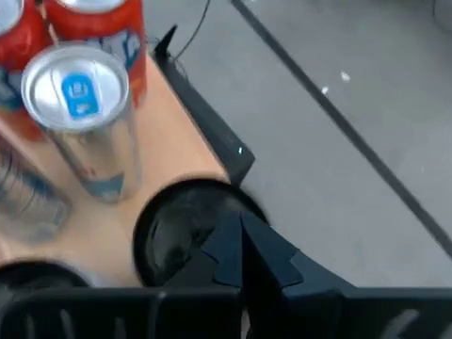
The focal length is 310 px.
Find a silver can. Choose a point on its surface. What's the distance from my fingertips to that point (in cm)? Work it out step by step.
Where the fingertips would meet: pixel (242, 224), depth ≈ 10.9 cm
Silver can: pixel (76, 93), depth ≈ 15.4 cm
Ahead = object depth - fingertip depth = 15.4 - 10.9 = 4.5 cm
Right of the fingertips ≈ -7.9 cm
Down from the fingertips ≈ -5.8 cm
Distance = √(ahead² + right² + down²) = √(4.5² + (-7.9)² + (-5.8)²) = 10.8 cm
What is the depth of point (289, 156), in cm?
145.8
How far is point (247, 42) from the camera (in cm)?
168.0
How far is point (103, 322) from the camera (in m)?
0.037
